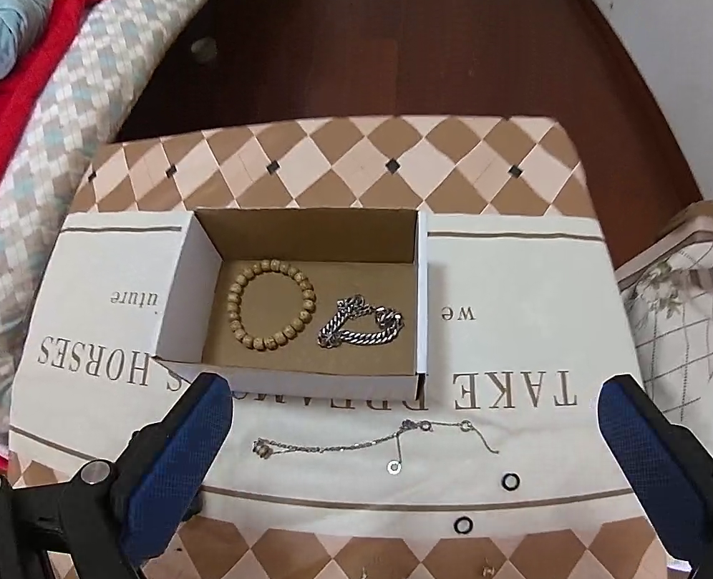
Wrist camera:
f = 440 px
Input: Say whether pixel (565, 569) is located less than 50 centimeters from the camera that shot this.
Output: Yes
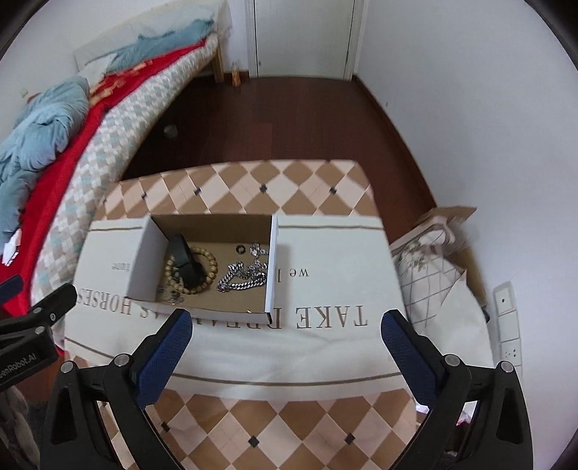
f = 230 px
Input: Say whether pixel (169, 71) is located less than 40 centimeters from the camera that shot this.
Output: No
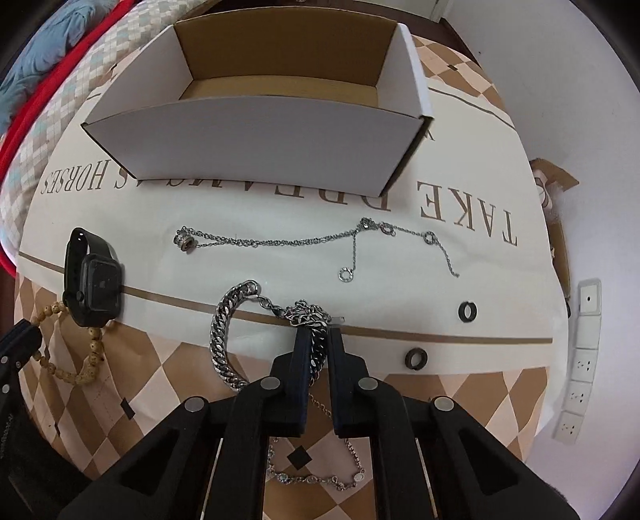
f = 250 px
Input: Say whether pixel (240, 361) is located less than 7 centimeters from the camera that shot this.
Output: No
